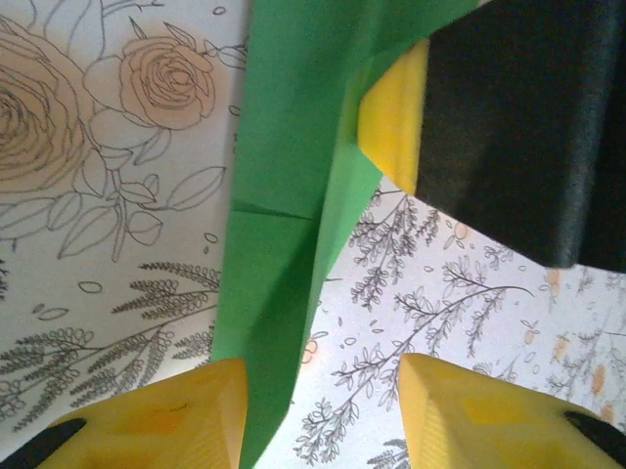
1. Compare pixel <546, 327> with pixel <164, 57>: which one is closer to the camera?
pixel <164, 57>
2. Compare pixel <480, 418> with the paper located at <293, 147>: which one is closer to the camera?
pixel <480, 418>
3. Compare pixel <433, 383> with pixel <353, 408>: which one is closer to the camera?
pixel <433, 383>
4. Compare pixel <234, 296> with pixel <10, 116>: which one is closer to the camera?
pixel <10, 116>
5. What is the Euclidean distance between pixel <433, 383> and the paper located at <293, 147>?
8.2 centimeters
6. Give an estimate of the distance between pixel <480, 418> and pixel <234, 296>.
7.6 centimeters
